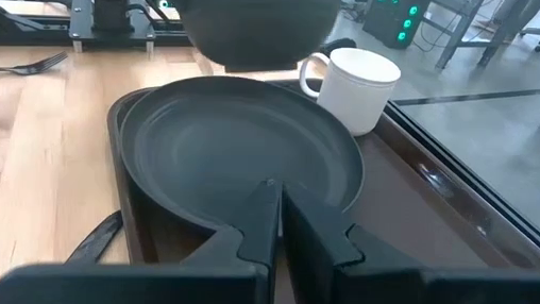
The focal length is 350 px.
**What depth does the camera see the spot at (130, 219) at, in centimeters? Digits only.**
29

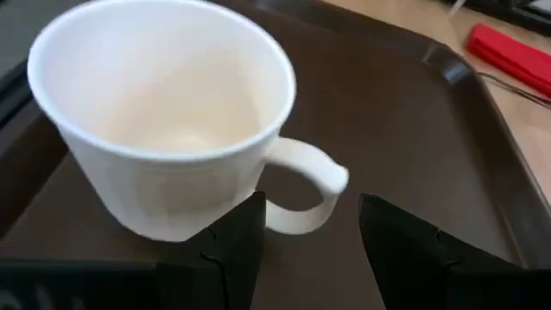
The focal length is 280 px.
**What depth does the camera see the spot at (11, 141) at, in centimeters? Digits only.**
14

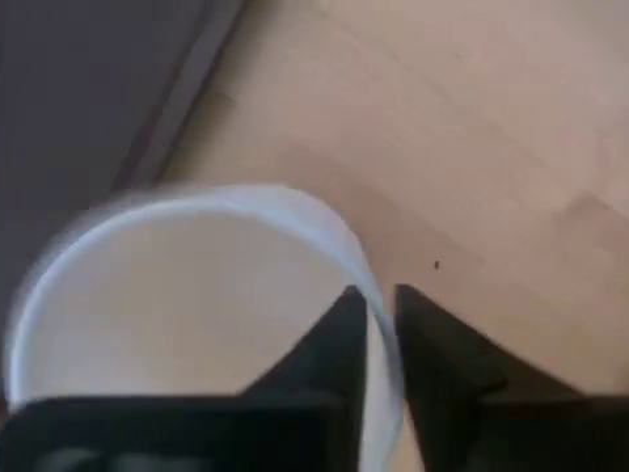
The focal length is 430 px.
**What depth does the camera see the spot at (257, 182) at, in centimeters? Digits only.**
18

